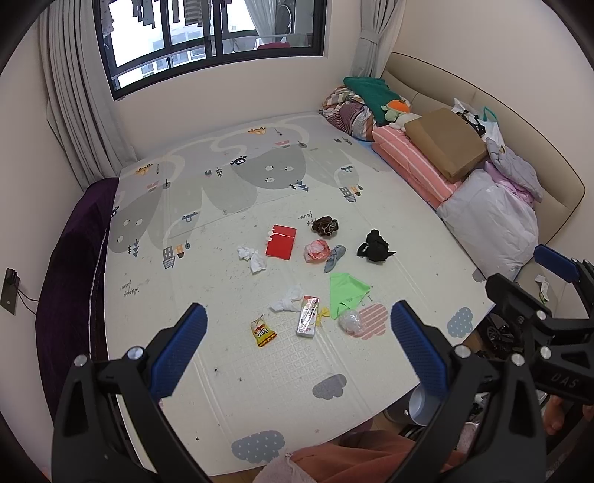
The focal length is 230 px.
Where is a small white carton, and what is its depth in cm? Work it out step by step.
Position in the image: (308, 321)
Edges: (304, 337), (311, 296)
Size in pixels = sqrt((311 - 304)^2 + (337 - 296)^2) = 42 px
Physical size: about 13.1 cm
Distance = focal length * physical size / size in pixels = 230 * 13.1 / 42 = 71.7 cm
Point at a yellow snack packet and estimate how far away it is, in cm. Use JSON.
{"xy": [263, 331], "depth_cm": 66.2}
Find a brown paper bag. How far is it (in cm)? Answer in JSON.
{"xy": [446, 147], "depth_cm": 86.1}
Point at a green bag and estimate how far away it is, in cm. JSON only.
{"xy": [345, 290], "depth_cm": 75.4}
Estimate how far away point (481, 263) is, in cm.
77.7
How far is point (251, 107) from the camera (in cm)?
141.7
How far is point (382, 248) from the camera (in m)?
0.784
